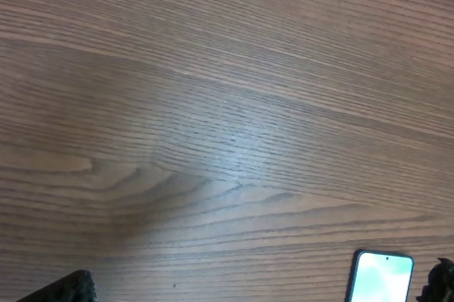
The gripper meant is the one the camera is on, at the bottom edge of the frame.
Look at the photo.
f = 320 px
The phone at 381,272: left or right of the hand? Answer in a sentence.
Aligning the TCP with the phone at 381,272 requires a shift to the right.
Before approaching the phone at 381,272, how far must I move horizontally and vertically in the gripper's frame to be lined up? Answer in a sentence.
To center the phone at 381,272 on the tool axis, the gripper moves 14.4 cm to the right and 18.0 cm down.
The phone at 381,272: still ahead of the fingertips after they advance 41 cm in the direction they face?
No.
